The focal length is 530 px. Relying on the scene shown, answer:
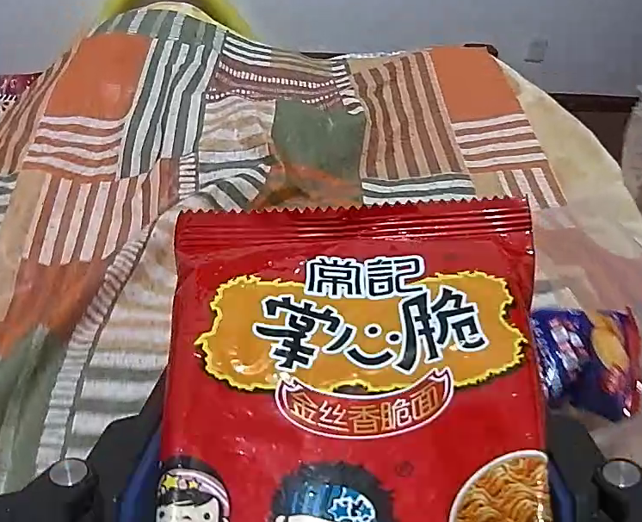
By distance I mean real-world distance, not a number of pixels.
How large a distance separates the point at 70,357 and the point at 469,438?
292 millimetres

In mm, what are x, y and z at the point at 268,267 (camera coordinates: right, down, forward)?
(-12, 1, 117)

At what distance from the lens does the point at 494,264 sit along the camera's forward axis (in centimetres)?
11.6

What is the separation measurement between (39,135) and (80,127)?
0.171 ft

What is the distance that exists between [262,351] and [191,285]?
26 mm

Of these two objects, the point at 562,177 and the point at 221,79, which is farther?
the point at 221,79

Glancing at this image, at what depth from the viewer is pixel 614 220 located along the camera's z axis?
519 mm

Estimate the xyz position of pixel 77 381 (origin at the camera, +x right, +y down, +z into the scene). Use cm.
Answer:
(-15.0, 7.5, 29.6)

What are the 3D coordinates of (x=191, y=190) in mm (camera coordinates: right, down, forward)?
(-122, -65, 484)

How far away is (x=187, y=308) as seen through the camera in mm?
109

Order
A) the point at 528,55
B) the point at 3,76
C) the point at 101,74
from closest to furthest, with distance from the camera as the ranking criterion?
the point at 101,74
the point at 3,76
the point at 528,55

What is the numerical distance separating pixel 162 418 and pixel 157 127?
1.746ft

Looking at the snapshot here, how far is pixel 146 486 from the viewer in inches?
3.15

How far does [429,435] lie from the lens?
3.46 inches

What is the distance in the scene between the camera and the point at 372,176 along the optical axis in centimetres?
57.6

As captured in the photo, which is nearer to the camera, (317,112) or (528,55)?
(317,112)

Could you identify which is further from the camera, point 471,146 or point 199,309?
point 471,146

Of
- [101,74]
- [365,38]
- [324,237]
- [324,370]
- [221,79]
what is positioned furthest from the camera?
[365,38]

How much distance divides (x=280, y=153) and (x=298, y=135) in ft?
0.119

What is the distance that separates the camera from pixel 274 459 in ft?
0.280

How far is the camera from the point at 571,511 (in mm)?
72

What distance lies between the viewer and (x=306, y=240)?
0.403 feet

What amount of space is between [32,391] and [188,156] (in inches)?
12.03
